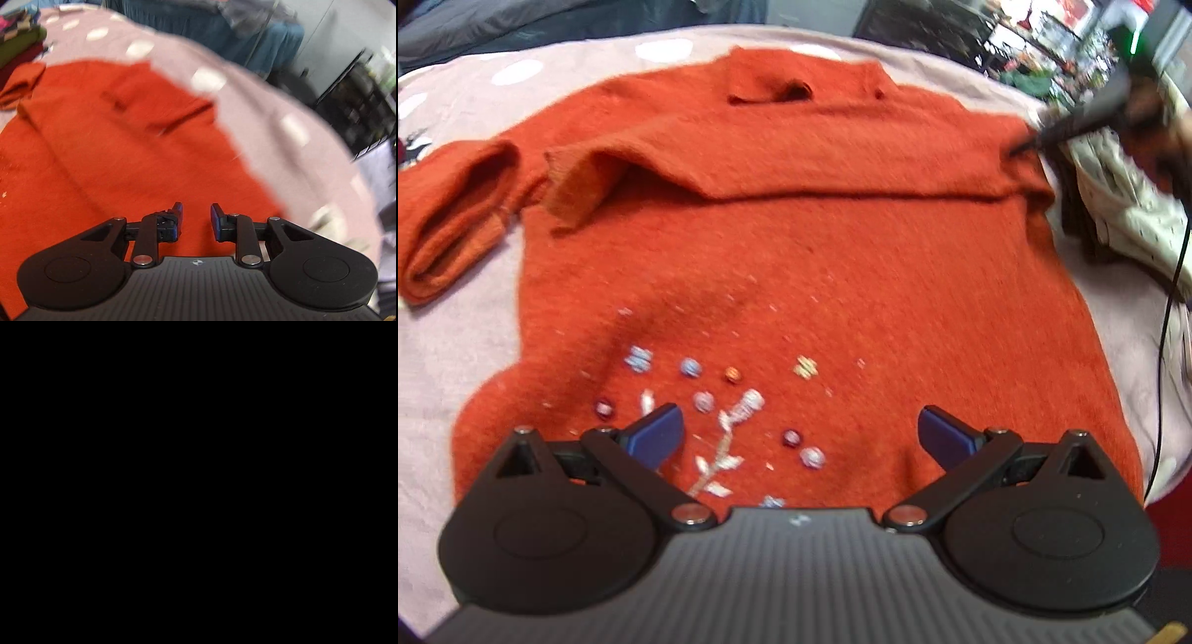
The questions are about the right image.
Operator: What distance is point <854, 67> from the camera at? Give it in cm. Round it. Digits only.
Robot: 36
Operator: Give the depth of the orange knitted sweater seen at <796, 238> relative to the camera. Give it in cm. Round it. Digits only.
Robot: 23
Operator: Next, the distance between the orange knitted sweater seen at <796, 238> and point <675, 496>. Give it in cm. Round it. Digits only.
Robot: 18
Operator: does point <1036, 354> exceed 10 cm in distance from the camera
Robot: Yes.
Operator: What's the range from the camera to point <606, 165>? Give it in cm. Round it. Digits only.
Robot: 20
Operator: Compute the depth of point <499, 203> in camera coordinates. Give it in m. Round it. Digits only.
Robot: 0.18
